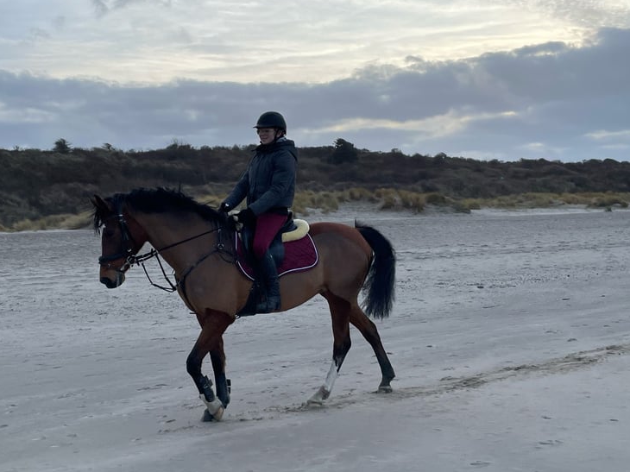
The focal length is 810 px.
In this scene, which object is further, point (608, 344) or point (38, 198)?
point (38, 198)

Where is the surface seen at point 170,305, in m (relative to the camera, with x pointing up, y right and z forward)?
(-1.07, -2.20, 12.40)

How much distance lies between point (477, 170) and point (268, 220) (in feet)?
195

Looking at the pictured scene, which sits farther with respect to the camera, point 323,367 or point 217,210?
point 323,367

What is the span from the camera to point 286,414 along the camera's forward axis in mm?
6545

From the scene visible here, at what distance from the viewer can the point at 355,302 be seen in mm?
7682

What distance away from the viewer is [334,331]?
24.8 ft

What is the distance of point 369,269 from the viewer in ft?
25.9

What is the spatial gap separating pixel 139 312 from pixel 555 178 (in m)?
54.9

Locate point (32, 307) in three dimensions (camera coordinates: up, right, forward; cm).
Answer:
(-105, -415, 1196)

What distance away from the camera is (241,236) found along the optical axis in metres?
7.01

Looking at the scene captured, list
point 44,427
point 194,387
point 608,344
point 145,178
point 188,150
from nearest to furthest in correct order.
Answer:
point 44,427 → point 194,387 → point 608,344 → point 145,178 → point 188,150

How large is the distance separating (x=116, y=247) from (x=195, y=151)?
50.8 meters

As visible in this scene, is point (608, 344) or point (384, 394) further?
point (608, 344)

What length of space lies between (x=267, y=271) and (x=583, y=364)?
3.21 m

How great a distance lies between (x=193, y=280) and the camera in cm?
667

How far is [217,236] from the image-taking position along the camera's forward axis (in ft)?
22.7

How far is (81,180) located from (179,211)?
120ft

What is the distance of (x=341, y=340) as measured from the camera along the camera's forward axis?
294 inches

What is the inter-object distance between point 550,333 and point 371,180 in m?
43.7

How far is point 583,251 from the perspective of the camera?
19.8 m

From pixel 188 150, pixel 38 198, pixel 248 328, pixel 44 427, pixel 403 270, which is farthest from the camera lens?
pixel 188 150

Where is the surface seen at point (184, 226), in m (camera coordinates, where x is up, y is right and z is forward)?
(0.08, -1.11, 6.89)
